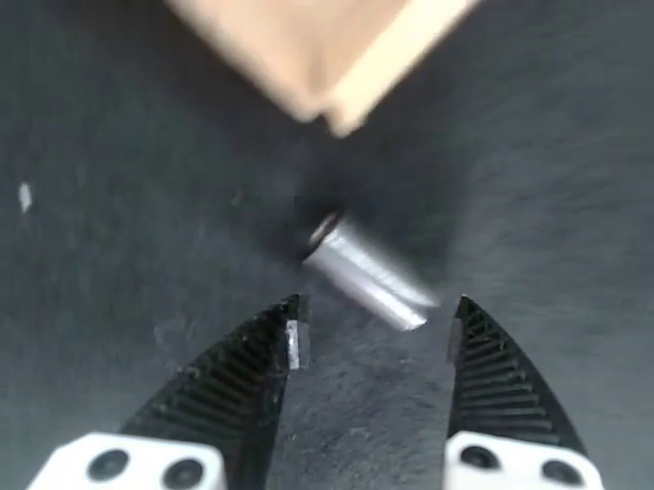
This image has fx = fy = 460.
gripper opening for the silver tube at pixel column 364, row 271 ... 19 millimetres
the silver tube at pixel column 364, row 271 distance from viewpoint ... 129 millimetres
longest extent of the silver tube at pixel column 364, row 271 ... 44 millimetres
